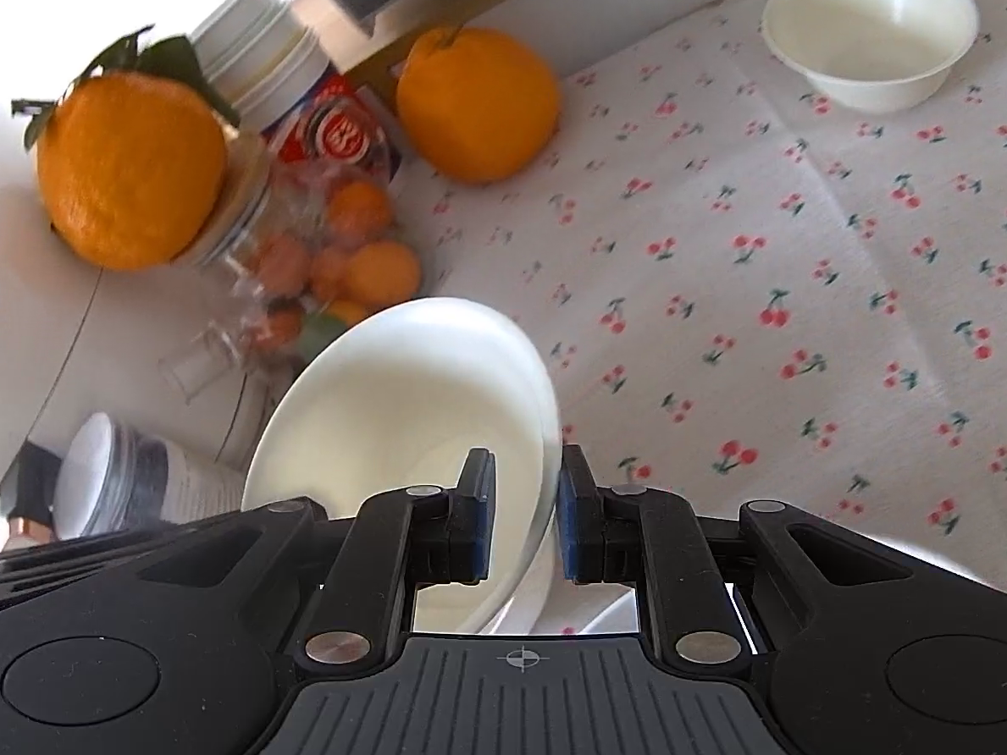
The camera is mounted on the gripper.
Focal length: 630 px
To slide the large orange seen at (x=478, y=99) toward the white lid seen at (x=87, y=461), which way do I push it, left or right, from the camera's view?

left

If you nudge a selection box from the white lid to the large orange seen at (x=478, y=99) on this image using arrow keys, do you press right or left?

right

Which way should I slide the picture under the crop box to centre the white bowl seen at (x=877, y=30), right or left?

left

